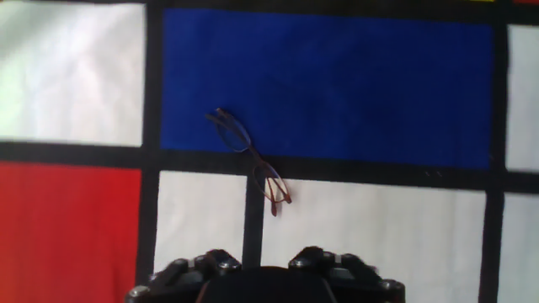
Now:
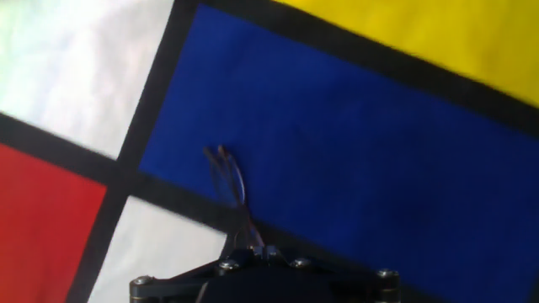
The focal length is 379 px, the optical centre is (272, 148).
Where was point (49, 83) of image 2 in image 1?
[67, 106]
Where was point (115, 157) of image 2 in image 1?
[139, 145]
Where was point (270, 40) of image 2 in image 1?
[227, 15]
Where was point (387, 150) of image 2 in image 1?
[344, 67]
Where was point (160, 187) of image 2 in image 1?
[182, 156]
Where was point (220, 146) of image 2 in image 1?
[218, 109]
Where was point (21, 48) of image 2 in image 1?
[36, 86]
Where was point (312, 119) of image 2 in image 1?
[280, 63]
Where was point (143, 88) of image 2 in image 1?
[142, 85]
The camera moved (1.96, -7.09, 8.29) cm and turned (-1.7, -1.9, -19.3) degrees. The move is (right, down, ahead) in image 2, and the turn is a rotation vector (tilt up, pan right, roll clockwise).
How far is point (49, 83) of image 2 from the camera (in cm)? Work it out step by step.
Same point in image 1: (67, 106)
Lens distortion: small
With the camera's turn undone = (67, 106) rotated by (1.7, 1.9, 19.3) degrees = (108, 33)
Parallax in x = 108 - 49 = 59 px
Pixels from centre = 108 - 272 = -164 px
Depth = (focal length * move right - pixels from centre * move ahead) / parallax = (379 * 1.96 - (-164) * 8.29) / 59 = (742.84 - (-1359.56)) / 59 = 2102.4 / 59 = 35.6 cm
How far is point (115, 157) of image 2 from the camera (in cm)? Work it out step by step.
Same point in image 1: (139, 145)
Lens distortion: small
With the camera's turn undone = (139, 145) rotated by (1.7, 1.9, 19.3) degrees = (163, 93)
Parallax in y = 93 - 157 = -64 px
Pixels from centre = 93 - 148 = -55 px
Depth = (focal length * move down - pixels from centre * move ahead) / parallax = (379 * (-7.09) - (-55) * 8.29) / (-64) = (-2687.11 - (-455.95)) / (-64) = -2231.16 / (-64) = 34.9 cm
